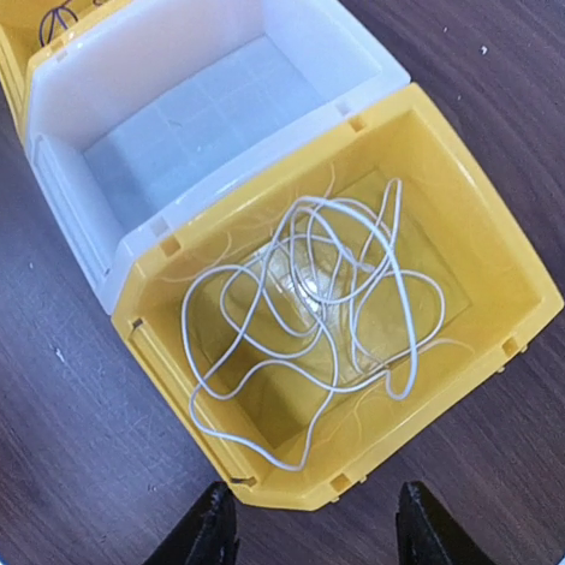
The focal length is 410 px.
### Looking at the yellow bin @ (463, 239), how wide is it? A rough figure will do.
Approx. 117 mm.

### Which one is more in the foreground, the yellow bin @ (463, 239) or the white bin @ (182, 96)?
The yellow bin.

### Could you tell me how far apart the white bin @ (182, 96) and the yellow bin @ (463, 239) really are? A rough figure will do.
Approx. 189 mm.

